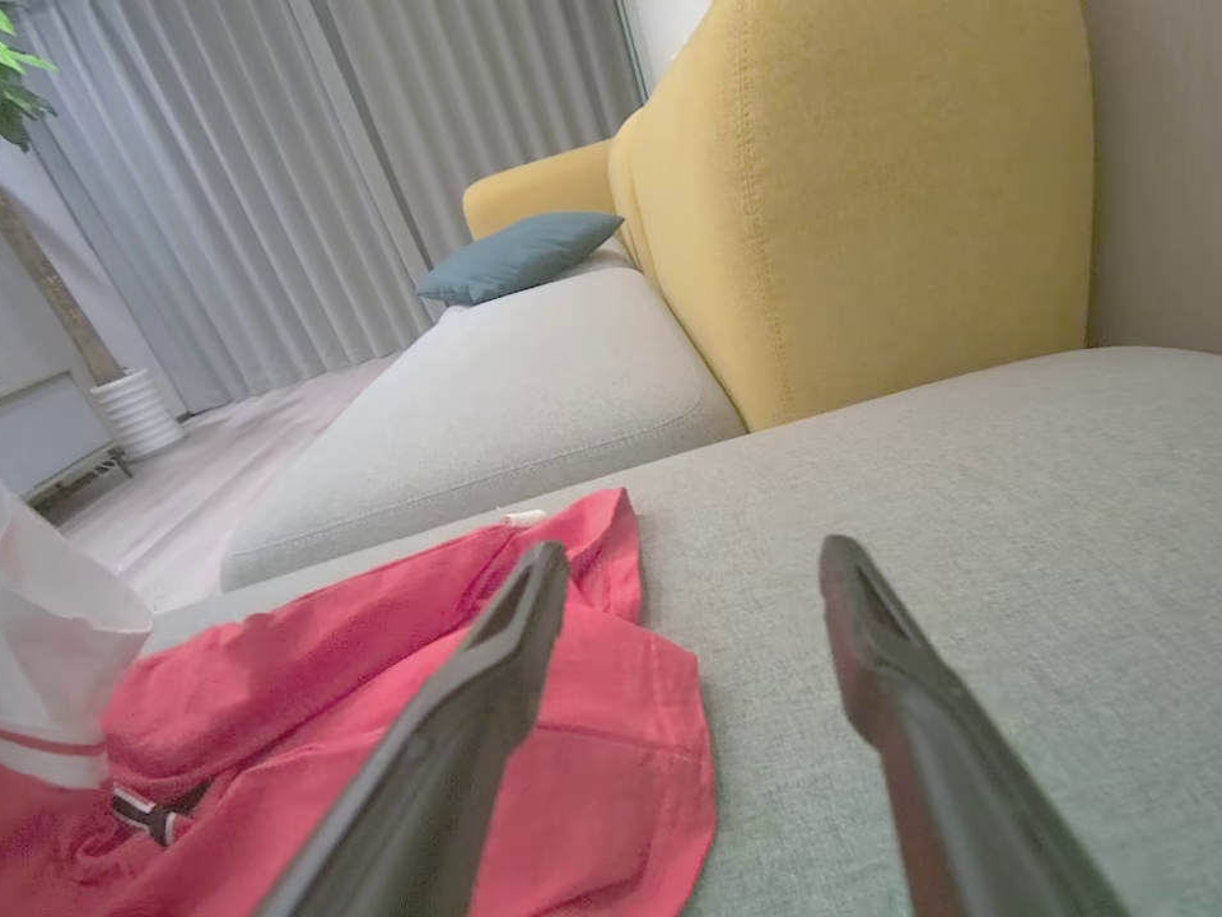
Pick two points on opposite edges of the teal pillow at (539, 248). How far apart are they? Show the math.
Physical span ≈ 55.4 cm
Edges: (431, 299), (613, 214)
Span in pixels = √((613 - 431)² + (299 - 214)²) = 201 px
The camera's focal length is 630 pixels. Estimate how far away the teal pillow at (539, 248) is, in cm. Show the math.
Distance = focal length · physical span / span in pixels = 630 · 55.4 / 201 = 173.6 cm
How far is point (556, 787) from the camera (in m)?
0.169
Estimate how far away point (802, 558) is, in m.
0.278
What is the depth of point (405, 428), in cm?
70.2
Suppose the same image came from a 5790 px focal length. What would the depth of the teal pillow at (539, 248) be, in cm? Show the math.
Distance = focal length · physical span / span in pixels = 5790 · 55.4 / 201 = 1595.9 cm
